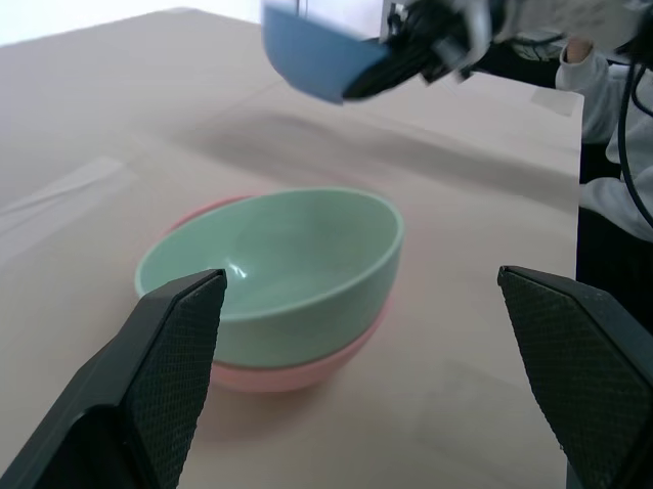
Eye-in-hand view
[request] Quick one: the surface at (535, 88) or the pink bowl at (298, 370), which is farther out from the camera?
[reply] the surface at (535, 88)
[request] Quick one: the surface at (171, 419) or the surface at (514, 216), which is farther out from the camera?
[reply] the surface at (514, 216)
[request] Quick one: the surface at (96, 176) or the surface at (307, 359), which is farther out from the camera?
[reply] the surface at (96, 176)
[request] Quick one: the surface at (167, 435) or the surface at (200, 149), which is farther out from the camera?
[reply] the surface at (200, 149)
[request] Roughly how far is the pink bowl at (298, 370) from the surface at (514, 216) in the actual scene in mm?
[reply] 291 millimeters
[request] Estimate the real-world distance between the surface at (96, 176) and the surface at (535, 88). I need it in mm.
[reply] 750 millimeters
[request] If I drew a straight line from the surface at (200, 149) to the surface at (307, 359), how long would it be in mm?
[reply] 327 millimeters
